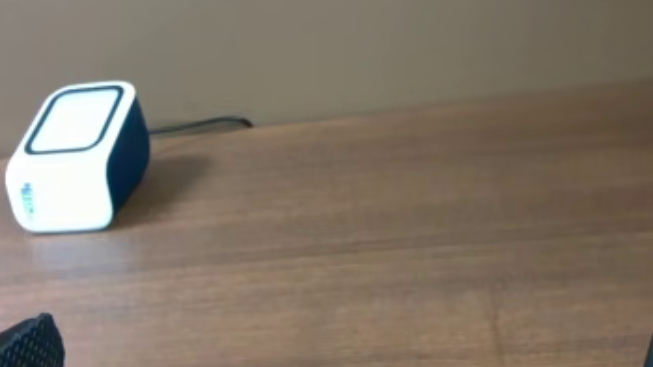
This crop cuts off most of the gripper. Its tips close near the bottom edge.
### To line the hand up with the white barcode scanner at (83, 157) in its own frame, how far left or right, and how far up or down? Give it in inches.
left by 8.6, then down by 5.9

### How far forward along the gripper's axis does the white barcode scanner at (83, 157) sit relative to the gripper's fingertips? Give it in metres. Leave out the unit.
0.355

